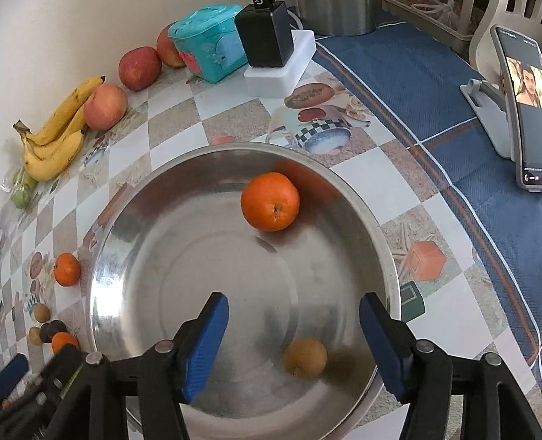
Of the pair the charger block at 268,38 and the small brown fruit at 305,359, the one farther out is the charger block.
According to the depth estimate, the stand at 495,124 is 17.5 centimetres from the camera.
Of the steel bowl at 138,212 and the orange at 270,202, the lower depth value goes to the orange.
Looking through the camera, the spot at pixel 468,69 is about 21.8 centimetres away.
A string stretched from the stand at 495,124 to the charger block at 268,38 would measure 25.0 centimetres.
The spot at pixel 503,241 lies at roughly 13.8 centimetres from the camera.
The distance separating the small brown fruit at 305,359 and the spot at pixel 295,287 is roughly 5.2 centimetres.
